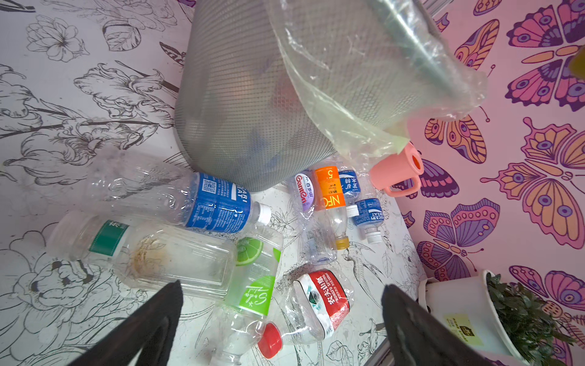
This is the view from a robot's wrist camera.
the crushed red-label bottle at column 323, row 300 vs the blue-label bottle at column 215, row 202 farther: crushed red-label bottle
gripper opening for the crushed red-label bottle at column 323, row 300 (m): 0.057
real distance the green-label bottle at column 256, row 285 to the crushed red-label bottle at column 323, row 300 (m): 0.132
the green-label bottle at column 256, row 285 range from camera (m): 0.242
